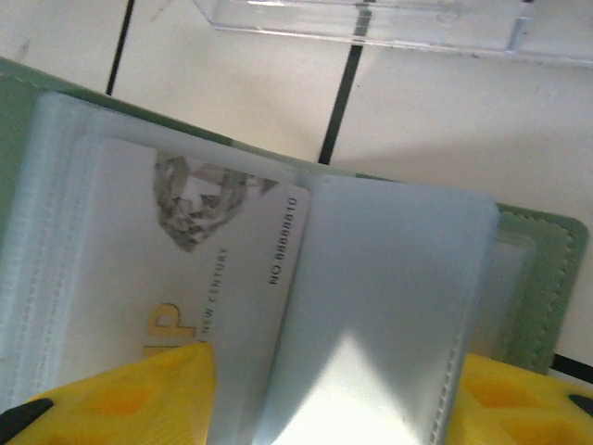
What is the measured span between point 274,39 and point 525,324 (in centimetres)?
11.4

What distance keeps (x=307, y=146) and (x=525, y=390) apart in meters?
0.085

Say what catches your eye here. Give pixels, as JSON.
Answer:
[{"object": "loose frosted sleeve", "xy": [389, 306]}, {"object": "white credit card", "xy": [199, 278]}]

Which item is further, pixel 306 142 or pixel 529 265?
pixel 306 142

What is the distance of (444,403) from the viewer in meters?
0.064

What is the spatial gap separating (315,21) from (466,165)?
0.066 meters

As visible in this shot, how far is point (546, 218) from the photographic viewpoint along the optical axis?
92 mm

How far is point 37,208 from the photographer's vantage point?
7.4cm

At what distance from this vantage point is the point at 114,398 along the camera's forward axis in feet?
0.234

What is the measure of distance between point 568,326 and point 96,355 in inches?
4.37

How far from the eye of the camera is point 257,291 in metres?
0.095

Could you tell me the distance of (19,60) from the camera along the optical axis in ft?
0.566

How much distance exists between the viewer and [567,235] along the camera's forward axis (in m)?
0.090

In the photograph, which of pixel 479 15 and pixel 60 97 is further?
pixel 479 15

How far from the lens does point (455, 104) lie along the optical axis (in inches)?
3.99

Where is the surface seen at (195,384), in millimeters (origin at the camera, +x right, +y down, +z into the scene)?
(-22, 34, 79)

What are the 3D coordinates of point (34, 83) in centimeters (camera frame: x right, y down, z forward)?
(-5.3, -2.9, 7.4)

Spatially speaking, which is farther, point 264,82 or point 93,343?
point 264,82
